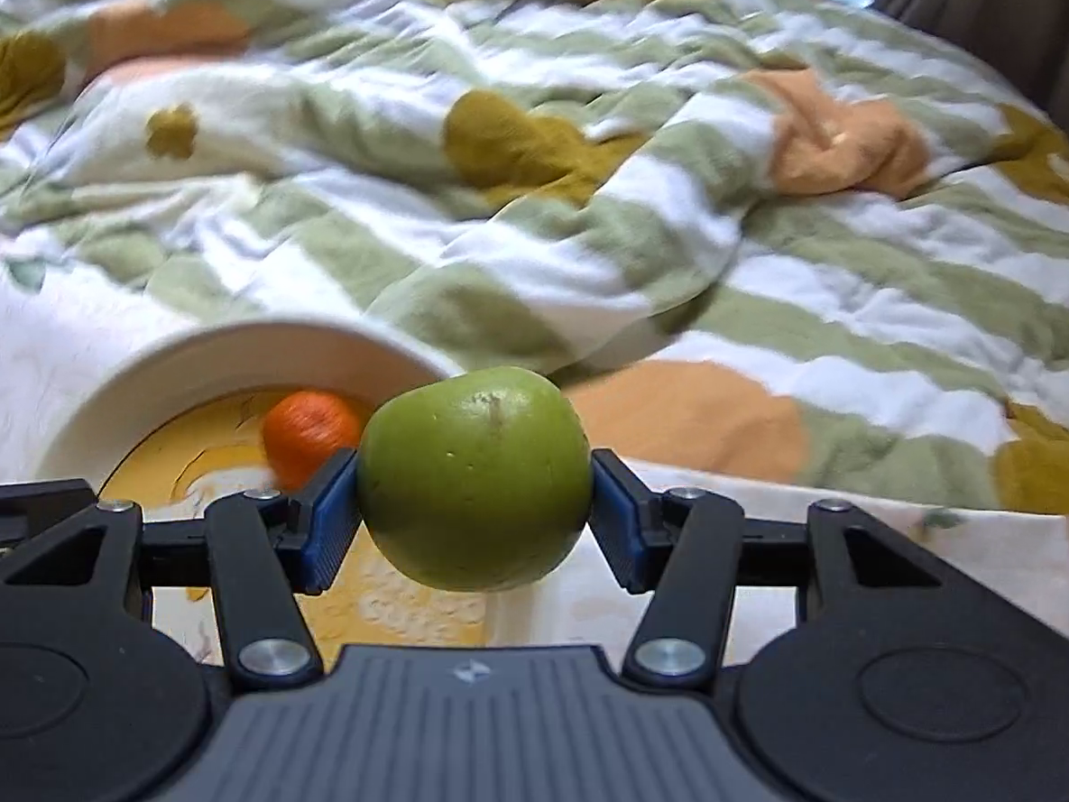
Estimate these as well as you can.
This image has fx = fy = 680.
Query: If this photo were flipped horizontally, left to right, would the green apple at [472, 466] be on the right or left side of the small orange fruit at [307, 426]?
Result: left
Query: Moving at the same steady speed straight from the camera, which could the gripper reach first, the green apple at [472, 466] or the small orange fruit at [307, 426]?
Result: the green apple
Query: If you're looking at the green apple at [472, 466] in the image and want to look at the small orange fruit at [307, 426] next, which way do you shift your gaze, right or left?
Result: left
